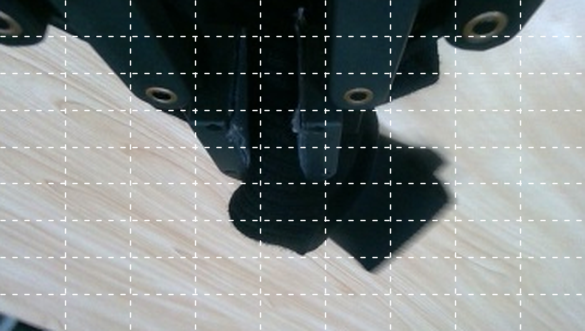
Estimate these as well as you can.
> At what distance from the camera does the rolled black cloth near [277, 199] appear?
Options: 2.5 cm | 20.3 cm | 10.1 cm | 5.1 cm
10.1 cm
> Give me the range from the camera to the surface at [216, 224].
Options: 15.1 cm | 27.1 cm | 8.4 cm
27.1 cm
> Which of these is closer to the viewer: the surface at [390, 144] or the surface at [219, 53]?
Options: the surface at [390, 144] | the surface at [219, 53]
the surface at [219, 53]
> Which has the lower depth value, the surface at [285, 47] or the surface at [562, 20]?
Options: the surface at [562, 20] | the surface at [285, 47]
the surface at [285, 47]
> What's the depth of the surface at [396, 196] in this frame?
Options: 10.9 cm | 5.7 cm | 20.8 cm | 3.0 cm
20.8 cm
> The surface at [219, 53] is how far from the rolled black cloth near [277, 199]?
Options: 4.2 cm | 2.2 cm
4.2 cm
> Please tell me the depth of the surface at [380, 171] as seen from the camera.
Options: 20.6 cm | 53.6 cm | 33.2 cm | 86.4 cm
20.6 cm
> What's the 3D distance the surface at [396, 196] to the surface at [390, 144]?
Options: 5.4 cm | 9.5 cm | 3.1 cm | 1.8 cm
3.1 cm
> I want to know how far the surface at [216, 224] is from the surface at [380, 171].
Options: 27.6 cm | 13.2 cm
13.2 cm
